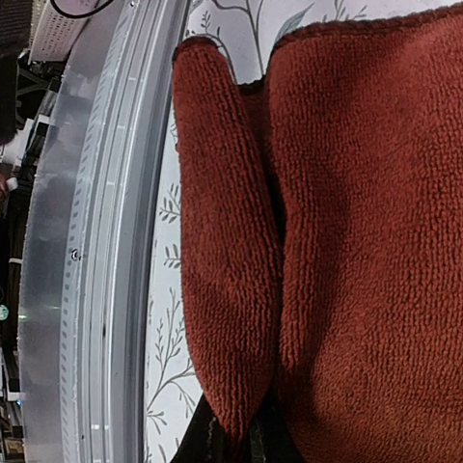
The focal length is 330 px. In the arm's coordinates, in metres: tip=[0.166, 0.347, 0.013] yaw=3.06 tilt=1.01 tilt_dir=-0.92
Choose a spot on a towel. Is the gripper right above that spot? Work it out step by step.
Towel: pixel (361, 183)
Going straight down, the gripper lands at: (247, 394)
Gap right in the image ≈ 0.043 m
Gap up in the image ≈ 0.059 m
Image right, in the arm's axes = (cos(yaw), sin(yaw)) = (cos(3.06), sin(3.06)) = (-0.997, 0.082)
Image up, in the arm's axes = (-sin(yaw), cos(yaw)) = (-0.082, -0.997)
Move = gap right · image right + gap up · image up = 0.043 · (-0.997, 0.082) + 0.059 · (-0.082, -0.997) = (-0.048, -0.055) m
Target = tip + move = (0.166, 0.347) + (-0.048, -0.055) = (0.118, 0.292) m
Length of the move = √((-0.048)² + (-0.055)²) = 0.073 m
Lined up (within 0.02 m)? 0.073 ≥ 0.02, so no
